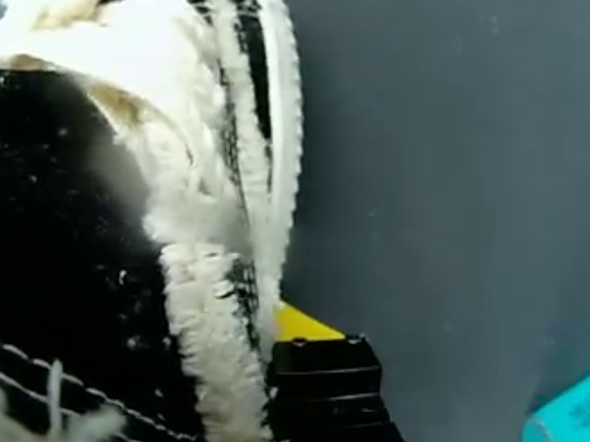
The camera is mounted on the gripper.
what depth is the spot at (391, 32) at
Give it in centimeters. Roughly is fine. 15 centimeters.
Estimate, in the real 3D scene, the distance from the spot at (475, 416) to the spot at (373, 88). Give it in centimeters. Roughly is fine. 18 centimeters.
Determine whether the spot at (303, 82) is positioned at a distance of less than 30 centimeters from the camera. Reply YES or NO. YES.
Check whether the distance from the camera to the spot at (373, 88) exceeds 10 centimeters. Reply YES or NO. YES.
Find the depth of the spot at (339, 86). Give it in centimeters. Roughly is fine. 15 centimeters.
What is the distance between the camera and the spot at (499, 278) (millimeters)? 164 millimeters.
